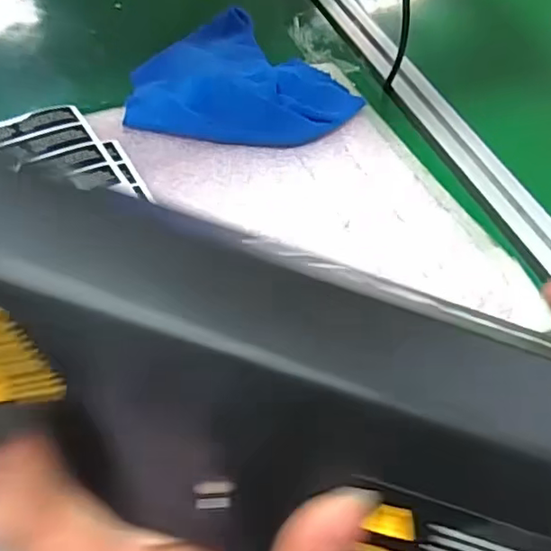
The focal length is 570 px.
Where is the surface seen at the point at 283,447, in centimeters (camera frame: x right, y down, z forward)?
(0.2, 4.3, 14.2)

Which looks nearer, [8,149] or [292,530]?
[292,530]

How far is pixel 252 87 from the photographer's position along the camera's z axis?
1.663 ft

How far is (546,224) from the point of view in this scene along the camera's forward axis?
0.49m

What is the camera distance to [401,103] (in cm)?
56.3

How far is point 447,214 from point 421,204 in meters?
0.02

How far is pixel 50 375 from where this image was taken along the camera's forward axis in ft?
0.33

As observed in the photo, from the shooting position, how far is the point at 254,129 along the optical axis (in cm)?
50.0

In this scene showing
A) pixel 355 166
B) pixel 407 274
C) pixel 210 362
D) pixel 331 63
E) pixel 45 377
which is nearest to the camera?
pixel 45 377

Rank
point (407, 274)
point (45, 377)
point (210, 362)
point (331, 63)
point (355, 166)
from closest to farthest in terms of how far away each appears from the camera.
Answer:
point (45, 377) < point (210, 362) < point (407, 274) < point (355, 166) < point (331, 63)

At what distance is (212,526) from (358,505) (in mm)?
37

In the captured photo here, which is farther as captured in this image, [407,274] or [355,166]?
[355,166]

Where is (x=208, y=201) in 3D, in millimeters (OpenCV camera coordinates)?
(-54, -60, 459)

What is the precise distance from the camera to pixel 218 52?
53.6cm

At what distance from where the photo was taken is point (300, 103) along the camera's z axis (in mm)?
504

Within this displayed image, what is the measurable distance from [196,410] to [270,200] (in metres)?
0.34

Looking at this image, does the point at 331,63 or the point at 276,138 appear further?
the point at 331,63

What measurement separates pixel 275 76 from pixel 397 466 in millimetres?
445

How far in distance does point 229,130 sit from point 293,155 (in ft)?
0.20

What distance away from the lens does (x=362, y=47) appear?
602 millimetres

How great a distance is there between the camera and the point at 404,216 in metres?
0.47

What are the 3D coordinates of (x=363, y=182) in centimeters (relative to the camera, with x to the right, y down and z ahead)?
(7.4, -7.9, 48.5)

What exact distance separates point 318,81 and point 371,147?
0.290 feet
